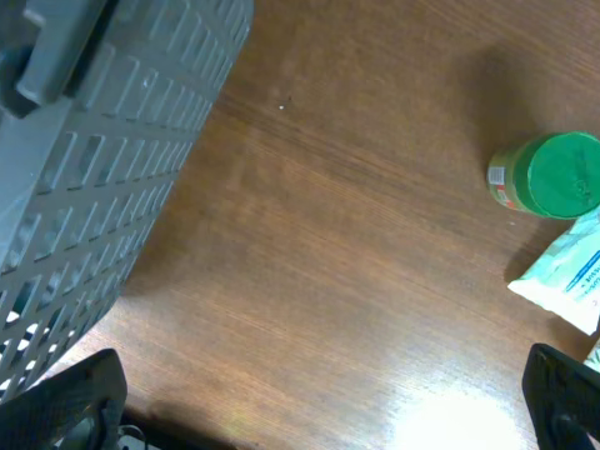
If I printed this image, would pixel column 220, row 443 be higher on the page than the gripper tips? No.
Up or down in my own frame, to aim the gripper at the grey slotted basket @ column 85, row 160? Go up.
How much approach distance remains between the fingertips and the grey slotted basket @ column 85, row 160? Roughly 9.9cm ahead of the tips.
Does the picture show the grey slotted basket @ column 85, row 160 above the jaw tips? Yes.
